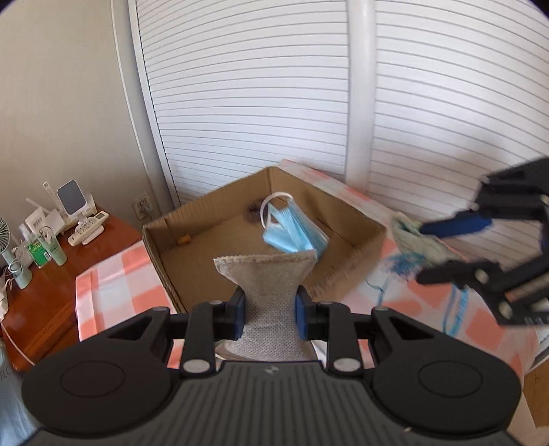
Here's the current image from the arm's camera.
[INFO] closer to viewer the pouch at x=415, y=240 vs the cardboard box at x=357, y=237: The pouch.
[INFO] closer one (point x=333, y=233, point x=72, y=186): Point x=333, y=233.
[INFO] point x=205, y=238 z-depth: 41.7 centimetres.
